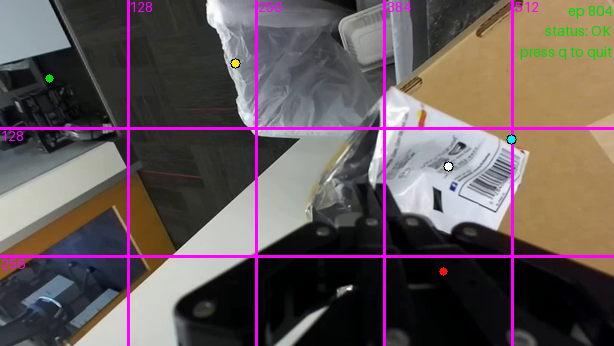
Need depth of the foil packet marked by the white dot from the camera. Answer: Roughly 0.2 metres
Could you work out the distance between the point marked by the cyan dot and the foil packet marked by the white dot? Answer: Roughly 0.2 metres
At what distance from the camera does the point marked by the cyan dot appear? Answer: Roughly 0.3 metres
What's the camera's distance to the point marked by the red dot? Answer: Roughly 0.1 metres
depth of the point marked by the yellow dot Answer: Roughly 0.7 metres
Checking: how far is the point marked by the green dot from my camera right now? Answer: Roughly 2.6 metres
